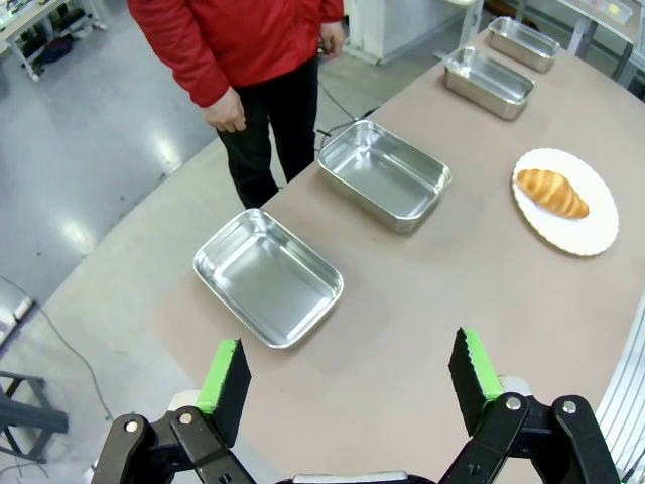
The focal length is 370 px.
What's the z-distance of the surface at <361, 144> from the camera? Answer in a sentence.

The surface at <361, 144> is at a depth of 0.602 meters.

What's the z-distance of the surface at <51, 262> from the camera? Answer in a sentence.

The surface at <51, 262> is at a depth of 1.605 meters.

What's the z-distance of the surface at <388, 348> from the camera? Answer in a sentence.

The surface at <388, 348> is at a depth of 0.458 meters.

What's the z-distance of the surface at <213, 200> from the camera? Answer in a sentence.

The surface at <213, 200> is at a depth of 1.709 meters.

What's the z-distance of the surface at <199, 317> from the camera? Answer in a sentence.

The surface at <199, 317> is at a depth of 0.492 meters.

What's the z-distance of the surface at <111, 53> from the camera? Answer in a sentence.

The surface at <111, 53> is at a depth of 2.587 meters.

